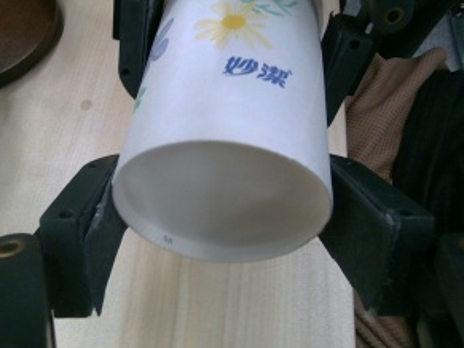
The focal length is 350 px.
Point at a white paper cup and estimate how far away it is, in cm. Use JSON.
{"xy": [222, 192], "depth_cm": 6.8}
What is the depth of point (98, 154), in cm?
17.9
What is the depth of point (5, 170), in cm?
17.0
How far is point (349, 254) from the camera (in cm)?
7.6
